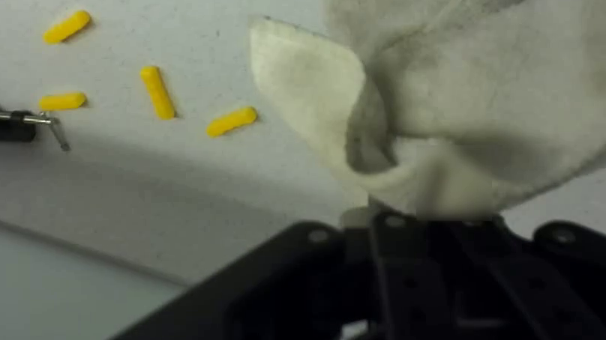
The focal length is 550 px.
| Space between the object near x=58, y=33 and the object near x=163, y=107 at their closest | 5.9 centimetres |
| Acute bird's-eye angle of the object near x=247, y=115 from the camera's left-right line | 35 deg |
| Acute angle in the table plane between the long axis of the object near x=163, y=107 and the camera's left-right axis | 75 deg |
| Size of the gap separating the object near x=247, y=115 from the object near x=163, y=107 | 3.3 centimetres |
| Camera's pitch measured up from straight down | 47 deg |
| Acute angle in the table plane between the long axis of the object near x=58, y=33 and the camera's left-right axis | 31 deg |
